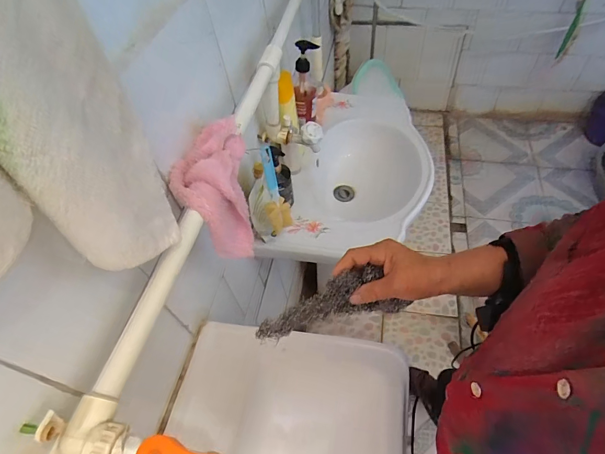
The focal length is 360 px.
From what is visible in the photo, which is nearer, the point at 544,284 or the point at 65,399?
the point at 544,284

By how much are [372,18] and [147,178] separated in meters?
1.799

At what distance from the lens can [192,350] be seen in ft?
1.959

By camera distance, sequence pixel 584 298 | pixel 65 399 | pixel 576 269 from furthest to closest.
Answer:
1. pixel 65 399
2. pixel 576 269
3. pixel 584 298

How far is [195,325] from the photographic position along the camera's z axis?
2.012 ft

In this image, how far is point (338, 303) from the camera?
41.0 cm

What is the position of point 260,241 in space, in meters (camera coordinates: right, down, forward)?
(-0.088, 0.031, 0.802)

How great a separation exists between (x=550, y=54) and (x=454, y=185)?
0.780m

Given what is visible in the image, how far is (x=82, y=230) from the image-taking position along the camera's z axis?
296mm

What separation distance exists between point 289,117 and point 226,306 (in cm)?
43.7

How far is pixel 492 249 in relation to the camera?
1.310ft

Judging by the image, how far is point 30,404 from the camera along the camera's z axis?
0.345m

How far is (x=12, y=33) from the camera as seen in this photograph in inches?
8.53

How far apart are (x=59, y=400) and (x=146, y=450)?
0.132m

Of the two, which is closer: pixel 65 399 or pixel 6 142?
pixel 6 142

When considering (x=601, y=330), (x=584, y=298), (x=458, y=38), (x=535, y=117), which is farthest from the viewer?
(x=535, y=117)

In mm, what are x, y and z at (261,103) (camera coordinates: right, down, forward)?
(-81, -253, 752)

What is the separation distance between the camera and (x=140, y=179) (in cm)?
34.5

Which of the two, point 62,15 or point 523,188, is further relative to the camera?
point 523,188

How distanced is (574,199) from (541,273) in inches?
70.91

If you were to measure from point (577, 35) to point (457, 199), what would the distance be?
89.5 cm

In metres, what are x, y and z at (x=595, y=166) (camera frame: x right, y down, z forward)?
(1.490, -0.307, 1.705)

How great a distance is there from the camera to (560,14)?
1.511 metres
